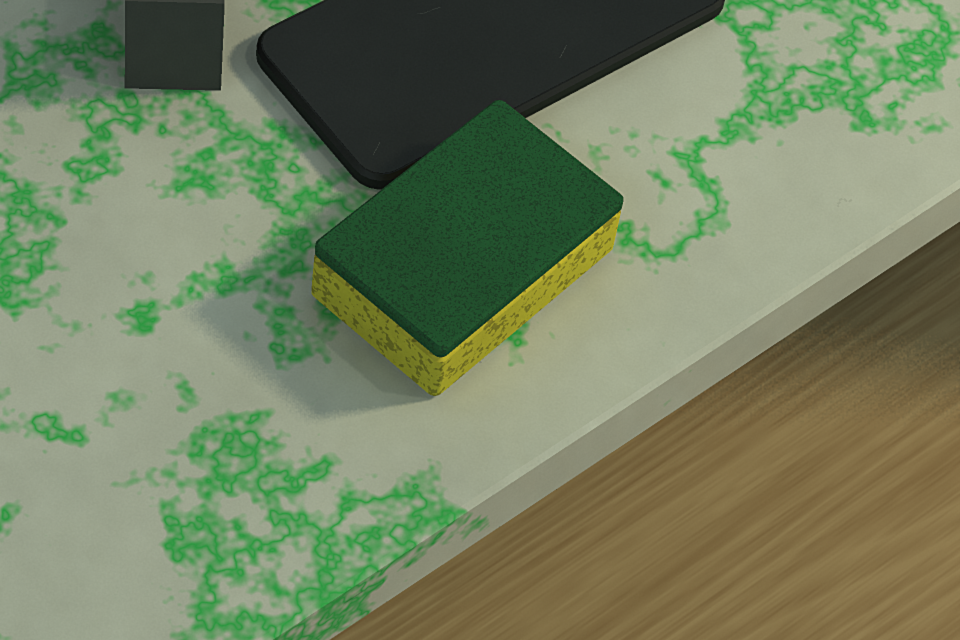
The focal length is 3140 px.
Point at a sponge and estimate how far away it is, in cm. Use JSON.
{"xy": [465, 246], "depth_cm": 101.6}
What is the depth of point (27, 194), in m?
1.048
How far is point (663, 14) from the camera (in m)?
1.108
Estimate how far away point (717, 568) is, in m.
1.765
